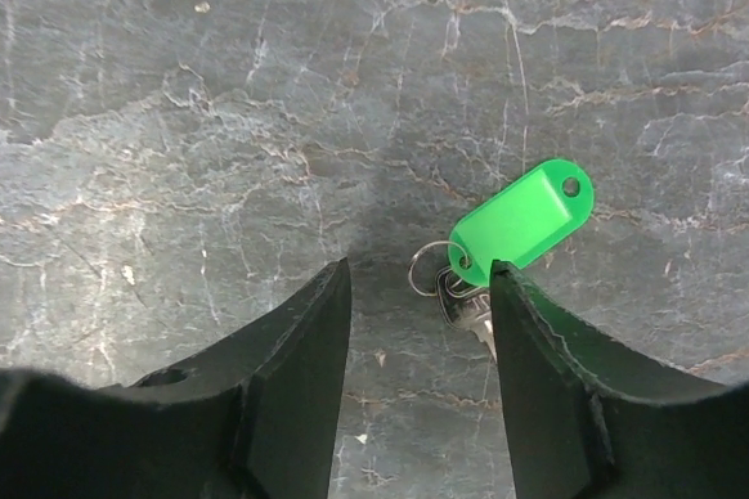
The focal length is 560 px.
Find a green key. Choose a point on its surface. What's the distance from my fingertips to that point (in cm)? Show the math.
Where the fingertips would meet: pixel (419, 273), depth ≈ 15.0 cm
Green key: pixel (525, 220), depth ≈ 16.3 cm
Forward = object depth - fingertip depth = 16.3 - 15.0 = 1.3 cm
Right of the fingertips ≈ 3.1 cm
Down from the fingertips ≈ -1.4 cm
Distance = sqrt(forward^2 + right^2 + down^2) = sqrt(1.3^2 + 3.1^2 + (-1.4)^2) = 3.6 cm
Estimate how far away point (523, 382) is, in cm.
10.7
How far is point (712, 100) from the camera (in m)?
0.17
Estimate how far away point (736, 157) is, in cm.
17.7
